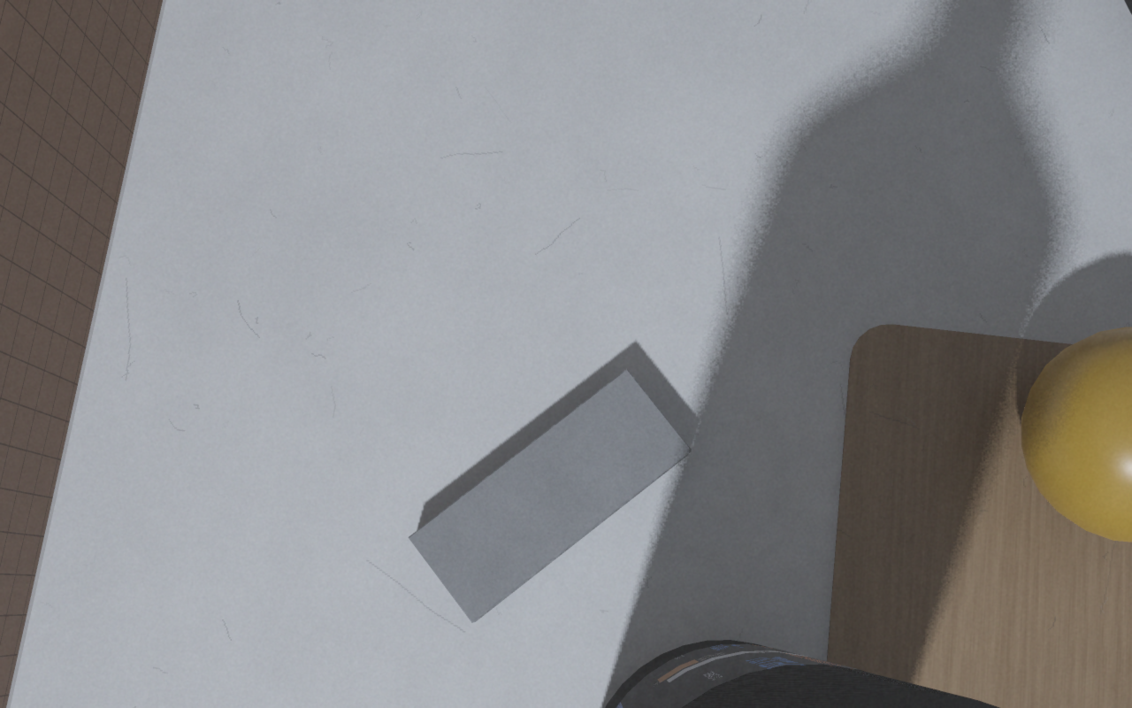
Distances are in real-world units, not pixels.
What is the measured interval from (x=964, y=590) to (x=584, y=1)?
23.6 cm

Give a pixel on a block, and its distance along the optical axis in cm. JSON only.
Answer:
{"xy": [549, 496], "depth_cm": 41.1}

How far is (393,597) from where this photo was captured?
422 mm

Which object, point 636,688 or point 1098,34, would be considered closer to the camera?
point 636,688

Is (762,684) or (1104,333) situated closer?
(762,684)

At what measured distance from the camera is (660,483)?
16.86 inches

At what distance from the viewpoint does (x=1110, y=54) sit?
1.492ft

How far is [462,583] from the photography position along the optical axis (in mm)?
406

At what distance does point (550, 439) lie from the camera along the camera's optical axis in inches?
16.31

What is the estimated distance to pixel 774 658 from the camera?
11.49 inches

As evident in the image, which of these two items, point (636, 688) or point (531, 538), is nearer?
point (636, 688)

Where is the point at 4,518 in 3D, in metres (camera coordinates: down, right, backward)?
(0.063, -0.216, -0.506)

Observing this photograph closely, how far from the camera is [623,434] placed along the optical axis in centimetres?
41.5

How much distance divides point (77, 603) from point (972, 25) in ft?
1.172

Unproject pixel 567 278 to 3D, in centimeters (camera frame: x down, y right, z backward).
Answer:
(-2.5, 0.0, -44.1)

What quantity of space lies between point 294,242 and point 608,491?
13.6cm

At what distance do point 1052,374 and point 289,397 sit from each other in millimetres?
241

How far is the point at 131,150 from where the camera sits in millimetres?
450
